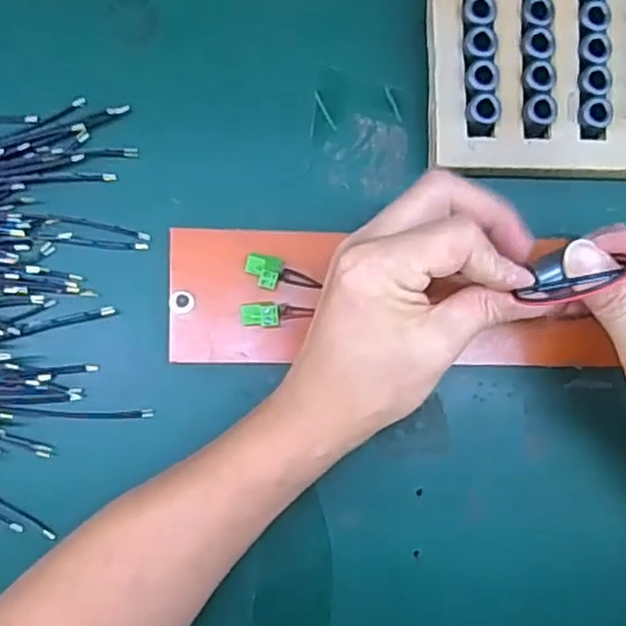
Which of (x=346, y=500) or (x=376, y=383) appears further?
(x=346, y=500)

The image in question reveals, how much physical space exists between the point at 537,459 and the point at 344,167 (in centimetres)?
20.4

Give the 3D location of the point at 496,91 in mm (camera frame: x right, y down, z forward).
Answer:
(101, -117, 365)

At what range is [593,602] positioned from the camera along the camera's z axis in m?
0.370

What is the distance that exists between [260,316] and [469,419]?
0.133 m

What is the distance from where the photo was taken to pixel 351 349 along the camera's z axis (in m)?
0.298

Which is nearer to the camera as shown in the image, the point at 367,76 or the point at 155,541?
the point at 155,541

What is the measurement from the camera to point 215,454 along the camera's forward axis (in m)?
0.321

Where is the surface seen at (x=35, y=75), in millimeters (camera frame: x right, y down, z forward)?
(-145, -124, 387)

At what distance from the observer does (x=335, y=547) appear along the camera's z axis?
36.9 centimetres

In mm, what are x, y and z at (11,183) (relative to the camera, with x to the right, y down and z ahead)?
(-156, -65, 378)

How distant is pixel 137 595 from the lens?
0.992ft

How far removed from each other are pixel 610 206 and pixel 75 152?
0.300 meters

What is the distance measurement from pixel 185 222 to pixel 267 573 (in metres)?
0.199

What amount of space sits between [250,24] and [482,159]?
149 mm

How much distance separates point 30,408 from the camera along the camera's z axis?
0.368 meters

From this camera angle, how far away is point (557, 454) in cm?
38.2

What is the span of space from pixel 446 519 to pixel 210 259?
7.84 inches

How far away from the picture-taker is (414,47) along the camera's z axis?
39.1 centimetres

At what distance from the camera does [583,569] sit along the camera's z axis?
37.2cm
